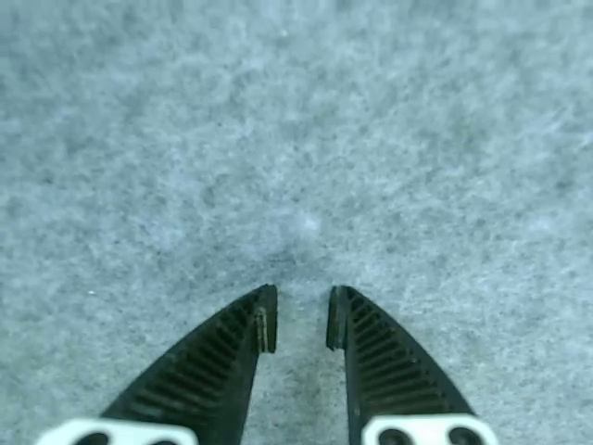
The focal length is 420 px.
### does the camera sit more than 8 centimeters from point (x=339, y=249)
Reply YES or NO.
YES

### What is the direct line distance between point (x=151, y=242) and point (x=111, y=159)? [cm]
2.4

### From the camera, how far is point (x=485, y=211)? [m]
0.111

